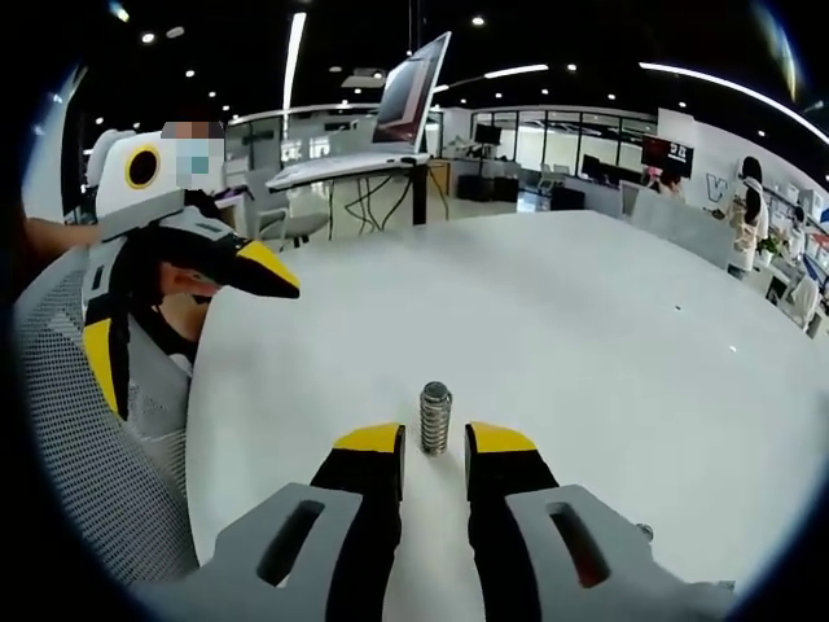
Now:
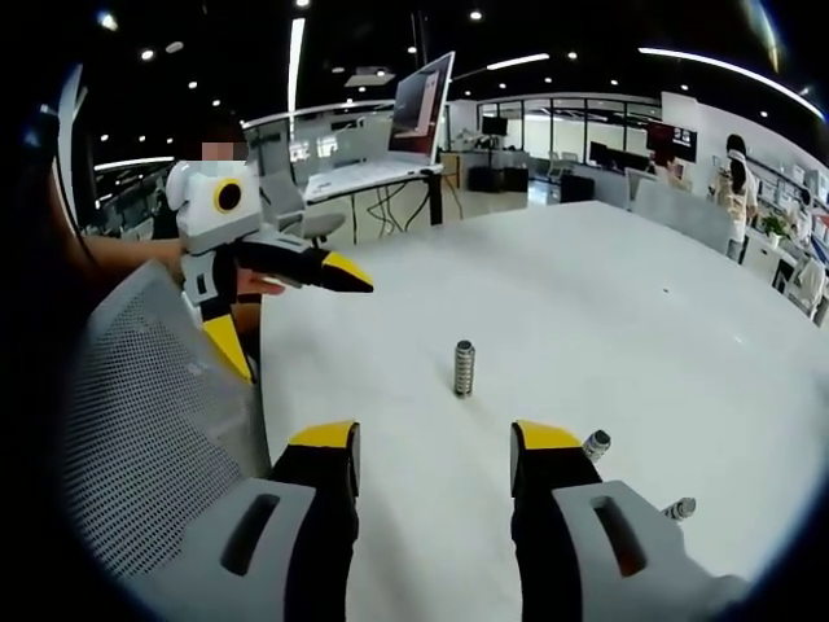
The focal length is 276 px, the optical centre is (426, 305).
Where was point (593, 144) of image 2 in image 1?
[586, 157]
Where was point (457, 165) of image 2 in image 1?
[448, 172]
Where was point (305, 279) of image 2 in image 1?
[220, 276]
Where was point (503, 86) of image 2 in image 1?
[499, 95]
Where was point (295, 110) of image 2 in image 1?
[290, 108]
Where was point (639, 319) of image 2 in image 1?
[652, 341]
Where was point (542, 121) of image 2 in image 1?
[535, 133]
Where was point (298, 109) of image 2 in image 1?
[293, 107]
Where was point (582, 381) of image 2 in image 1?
[593, 425]
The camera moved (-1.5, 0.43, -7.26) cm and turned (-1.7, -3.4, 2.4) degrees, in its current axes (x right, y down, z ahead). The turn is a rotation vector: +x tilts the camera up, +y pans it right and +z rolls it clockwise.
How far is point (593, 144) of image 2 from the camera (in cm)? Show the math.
Match in image 1: (586, 157)
Lens distortion: too large to triangulate
Estimated depth ≈ 352.3 cm
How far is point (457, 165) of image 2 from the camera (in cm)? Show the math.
Match in image 1: (448, 172)
Lens distortion: too large to triangulate
Estimated depth ≈ 443.0 cm
